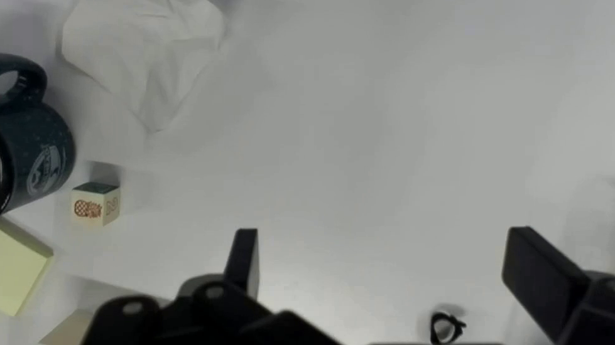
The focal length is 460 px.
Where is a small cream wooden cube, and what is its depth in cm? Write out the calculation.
Position in the image: (94, 197)
Edges: (94, 225), (96, 182)
Apparent size = √((96 - 94)² + (225 - 182)²) = 43 px
Real size ≈ 3.9 cm
Distance from the camera = focal length × real size / apparent size = 460 × 3.9 / 43 = 41.7 cm
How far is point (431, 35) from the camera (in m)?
0.375
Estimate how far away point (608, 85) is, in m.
0.368
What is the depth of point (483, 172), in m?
0.393
